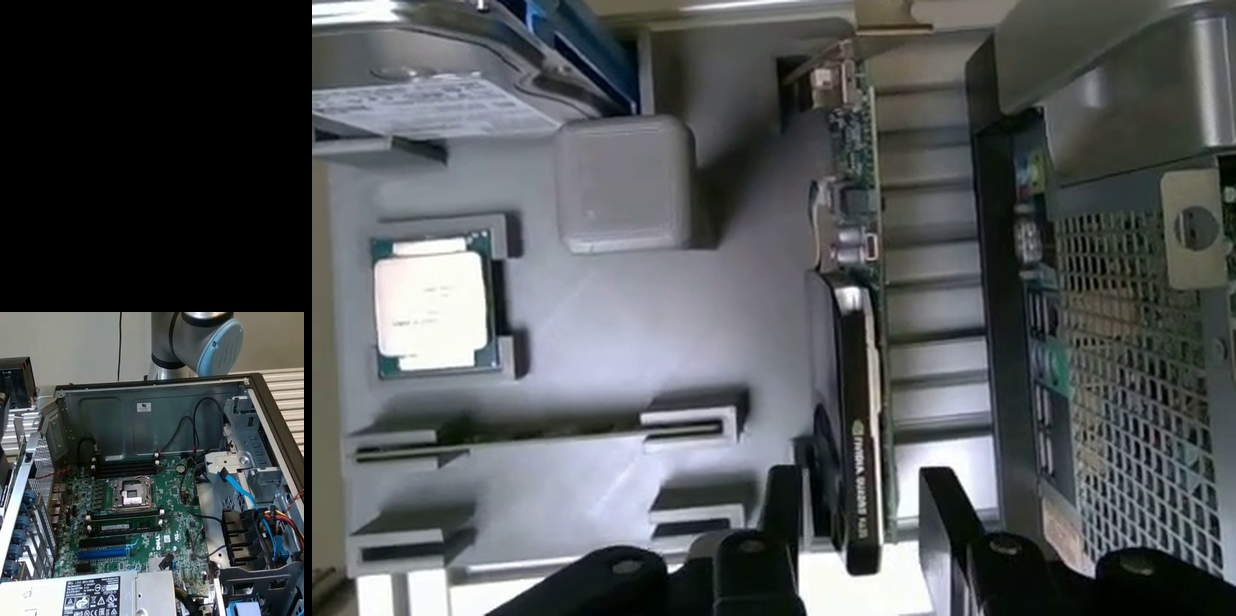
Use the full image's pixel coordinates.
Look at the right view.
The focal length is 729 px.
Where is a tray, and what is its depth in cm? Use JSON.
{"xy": [592, 378], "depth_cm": 28.7}
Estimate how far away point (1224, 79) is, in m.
0.14
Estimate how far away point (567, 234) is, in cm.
15.3
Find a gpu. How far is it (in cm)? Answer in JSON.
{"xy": [852, 413], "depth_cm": 21.5}
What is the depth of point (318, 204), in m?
1.17
